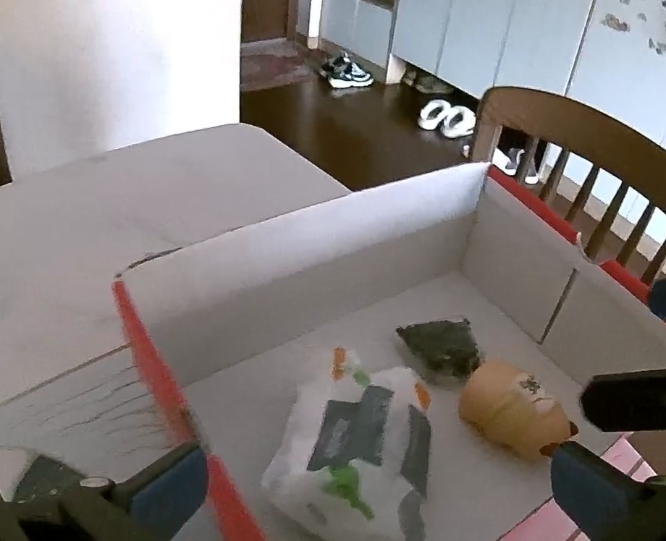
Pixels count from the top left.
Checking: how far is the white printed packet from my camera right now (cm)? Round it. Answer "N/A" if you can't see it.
It's roughly 25 centimeters from the lens.
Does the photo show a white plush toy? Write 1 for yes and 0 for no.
0
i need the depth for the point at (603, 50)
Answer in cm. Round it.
Around 164 centimeters.
